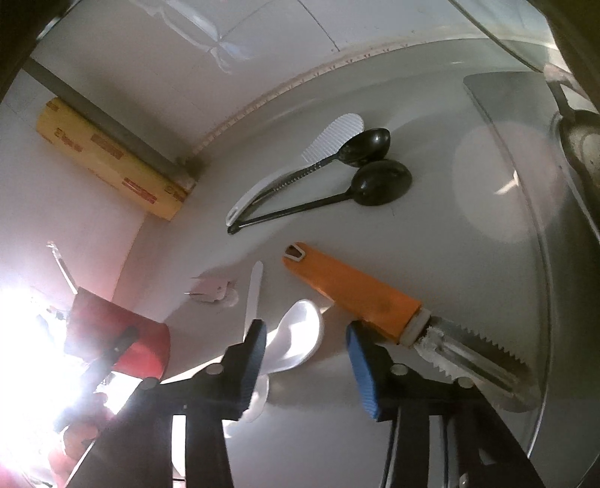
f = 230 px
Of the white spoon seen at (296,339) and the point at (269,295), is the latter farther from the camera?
yes

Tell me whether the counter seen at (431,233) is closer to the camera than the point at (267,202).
yes

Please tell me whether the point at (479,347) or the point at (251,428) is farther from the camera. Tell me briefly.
The point at (251,428) is the more distant one.

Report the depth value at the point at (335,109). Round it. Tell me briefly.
The depth is 27 centimeters.

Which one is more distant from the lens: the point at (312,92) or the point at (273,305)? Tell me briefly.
It's the point at (312,92).

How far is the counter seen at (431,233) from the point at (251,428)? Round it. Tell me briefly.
Close to 18 centimeters.

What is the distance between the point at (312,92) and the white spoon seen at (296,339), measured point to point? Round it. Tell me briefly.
Estimated: 35 centimeters.

